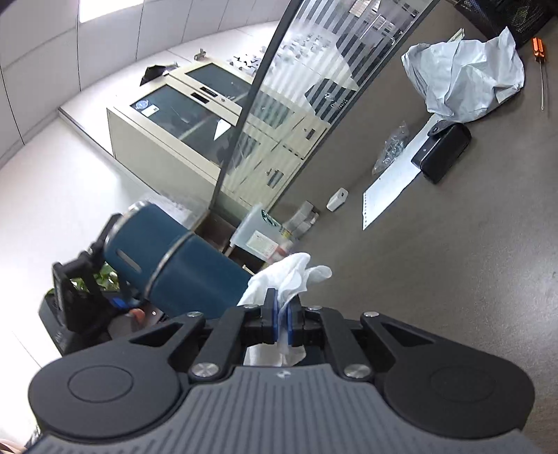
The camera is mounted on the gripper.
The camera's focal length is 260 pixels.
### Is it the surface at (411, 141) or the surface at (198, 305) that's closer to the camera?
surface at (198, 305)

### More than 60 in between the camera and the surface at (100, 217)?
No

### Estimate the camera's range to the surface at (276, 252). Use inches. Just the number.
28.9

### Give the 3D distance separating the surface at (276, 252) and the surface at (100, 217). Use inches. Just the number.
40.2

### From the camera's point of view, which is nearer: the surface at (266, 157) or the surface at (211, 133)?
surface at (266, 157)

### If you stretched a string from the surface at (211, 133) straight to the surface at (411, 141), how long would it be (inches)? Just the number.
36.4

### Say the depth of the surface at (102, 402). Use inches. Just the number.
1.4

